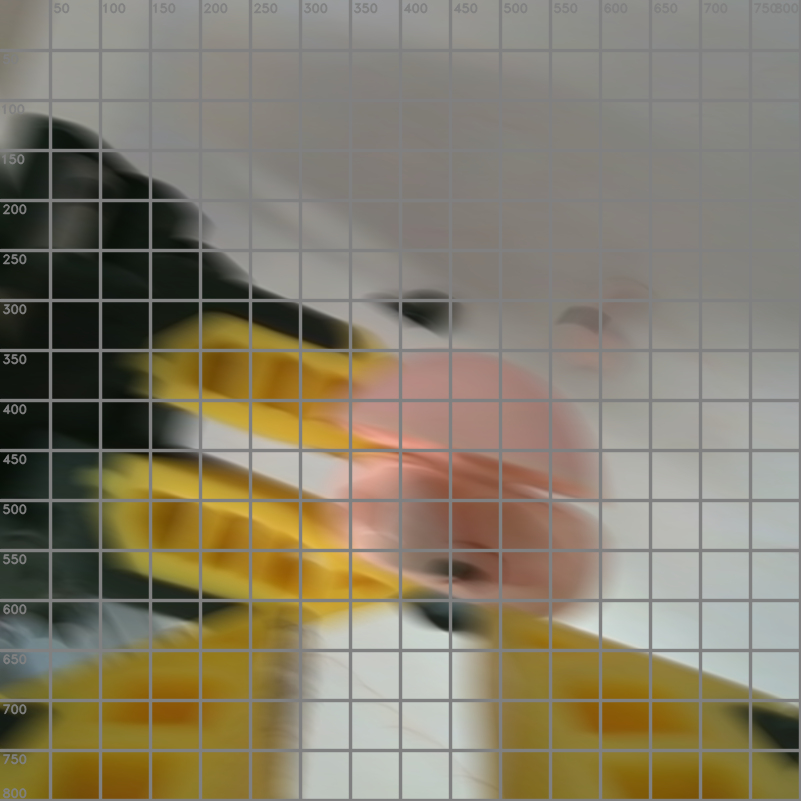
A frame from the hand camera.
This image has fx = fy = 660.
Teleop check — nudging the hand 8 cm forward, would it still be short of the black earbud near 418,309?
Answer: Yes
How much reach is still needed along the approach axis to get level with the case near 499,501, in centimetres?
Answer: Approx. 2.0 cm
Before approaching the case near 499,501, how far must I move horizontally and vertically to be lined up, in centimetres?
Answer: Right by 1.8 cm, up by 0.9 cm
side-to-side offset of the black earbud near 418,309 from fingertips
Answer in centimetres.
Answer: Right by 1.3 cm
